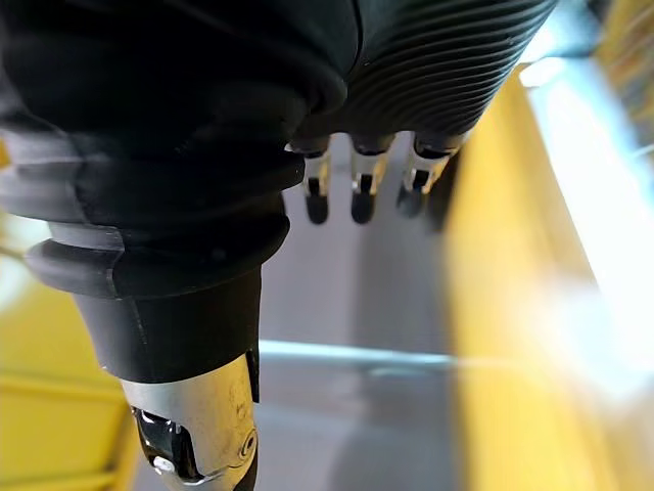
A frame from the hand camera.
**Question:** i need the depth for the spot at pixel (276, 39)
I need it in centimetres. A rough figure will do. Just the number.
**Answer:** 5

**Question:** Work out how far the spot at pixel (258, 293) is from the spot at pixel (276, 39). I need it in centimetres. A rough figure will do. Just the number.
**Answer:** 5

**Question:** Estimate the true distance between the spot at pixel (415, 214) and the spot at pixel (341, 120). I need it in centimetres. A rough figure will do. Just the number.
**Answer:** 10

